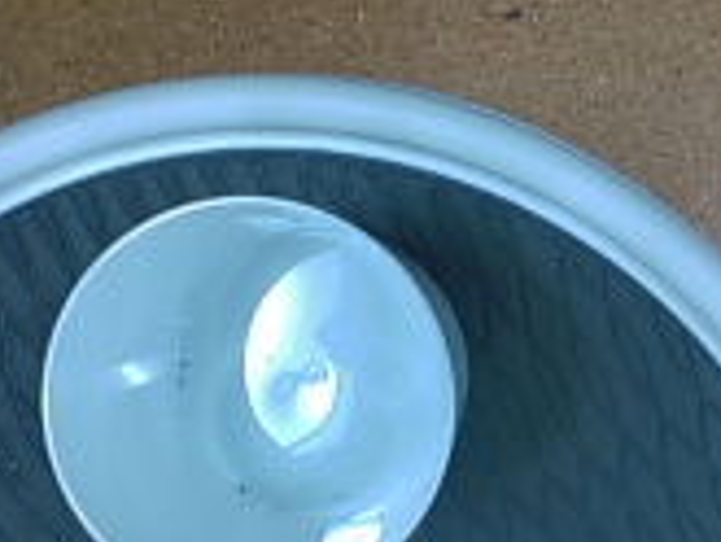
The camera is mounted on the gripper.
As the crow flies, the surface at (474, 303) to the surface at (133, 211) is 0.083 m.
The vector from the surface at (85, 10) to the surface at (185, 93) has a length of 0.215 m.
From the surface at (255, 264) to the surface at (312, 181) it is 0.028 m.
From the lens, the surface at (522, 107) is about 0.483 m away.
